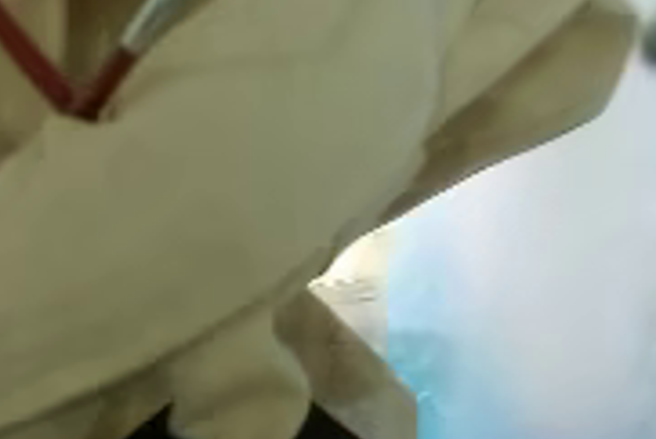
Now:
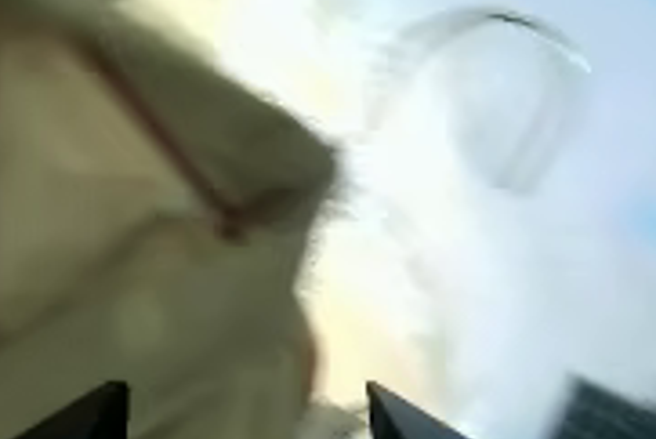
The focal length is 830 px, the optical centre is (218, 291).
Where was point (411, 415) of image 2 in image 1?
on the gripper
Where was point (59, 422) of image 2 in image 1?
on the gripper
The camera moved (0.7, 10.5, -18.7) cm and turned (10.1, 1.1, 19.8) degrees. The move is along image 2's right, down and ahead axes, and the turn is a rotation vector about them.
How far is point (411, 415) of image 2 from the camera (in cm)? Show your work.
Match in image 1: it moves with the camera, so can't triangulate
Depth by eye: about 14.9 cm
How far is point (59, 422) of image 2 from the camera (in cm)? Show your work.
Match in image 1: it moves with the camera, so can't triangulate
Depth by eye: about 14.2 cm
